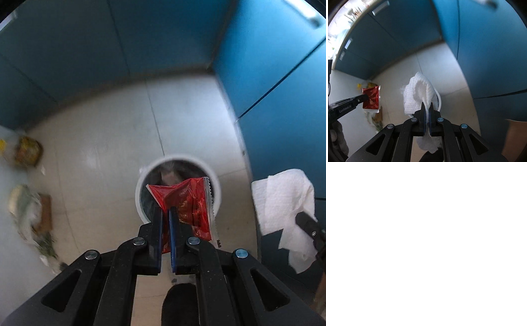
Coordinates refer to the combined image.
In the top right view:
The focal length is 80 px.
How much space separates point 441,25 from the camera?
1.633 ft

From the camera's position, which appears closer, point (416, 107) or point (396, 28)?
point (416, 107)

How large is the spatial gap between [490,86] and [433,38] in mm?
730

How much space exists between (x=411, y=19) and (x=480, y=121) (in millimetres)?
1003

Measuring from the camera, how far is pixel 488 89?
0.878ft

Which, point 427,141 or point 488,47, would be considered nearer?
point 427,141

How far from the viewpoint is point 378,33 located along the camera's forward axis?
43.1cm

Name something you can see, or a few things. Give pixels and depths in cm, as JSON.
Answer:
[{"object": "crumpled white paper towel", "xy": [417, 94], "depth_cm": 12.8}]

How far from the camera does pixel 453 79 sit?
0.667m

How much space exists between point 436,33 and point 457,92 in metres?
0.618

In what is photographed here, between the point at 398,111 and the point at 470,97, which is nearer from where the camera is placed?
the point at 470,97

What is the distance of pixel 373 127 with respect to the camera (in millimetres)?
704

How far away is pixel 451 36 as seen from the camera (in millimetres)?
452

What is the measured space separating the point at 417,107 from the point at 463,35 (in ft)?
1.248

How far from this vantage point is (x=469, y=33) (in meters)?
0.235

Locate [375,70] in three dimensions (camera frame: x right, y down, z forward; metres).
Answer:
(-0.717, -0.196, 0.863)

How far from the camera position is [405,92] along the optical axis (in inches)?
6.29

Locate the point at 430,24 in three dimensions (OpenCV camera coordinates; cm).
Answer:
(2.5, -53.7, 53.6)
